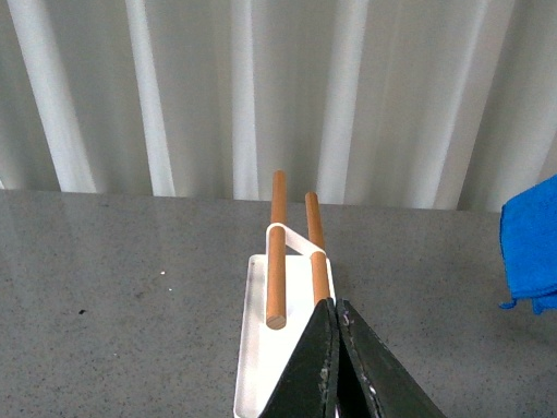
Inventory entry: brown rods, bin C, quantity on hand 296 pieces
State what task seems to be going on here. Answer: The gripper seems to be reaching toward or handling the white object with the brown rods.
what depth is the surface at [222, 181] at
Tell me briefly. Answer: The depth is 78.4 cm.
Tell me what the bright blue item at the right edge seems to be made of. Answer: It seems to be made of fabric.
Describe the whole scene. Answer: A dark grey speckled surface stretches back to a pale, pleated curtain. A white, flat object with two brown rods stands near the middle, with a black gripper reaching in from the bottom. Part of a bright blue cloth-like item shows at the right edge.
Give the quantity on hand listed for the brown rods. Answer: 296 pieces
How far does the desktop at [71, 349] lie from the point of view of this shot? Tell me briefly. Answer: Depth: 44.8 cm.
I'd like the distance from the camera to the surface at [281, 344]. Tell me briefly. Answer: Maybe 45.4 cm.
